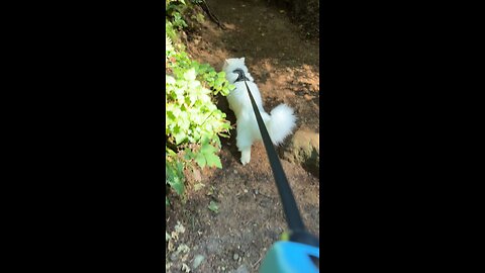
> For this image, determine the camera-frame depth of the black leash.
The black leash sits about 2.93 m away.
